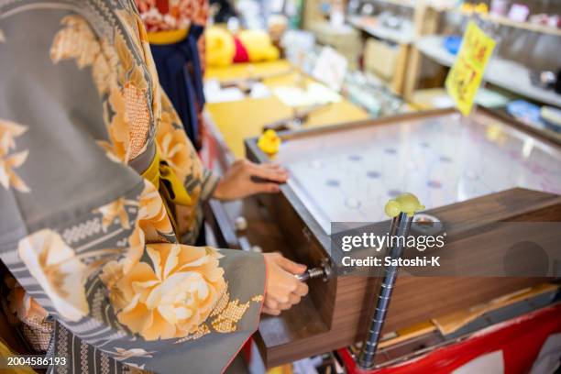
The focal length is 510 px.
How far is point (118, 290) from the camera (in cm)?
96.9
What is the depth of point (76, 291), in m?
0.928
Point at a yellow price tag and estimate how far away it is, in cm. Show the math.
Position in the image: (469, 67)
Opposite edges: (458, 109), (479, 28)
Size in pixels = sqrt((479 - 458)**2 + (109 - 28)**2) = 84 px
Actual size ~ 25.0 cm
Distance from the camera = focal length * actual size / size in pixels = 510 * 25.0 / 84 = 151.8 cm
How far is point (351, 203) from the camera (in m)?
1.315
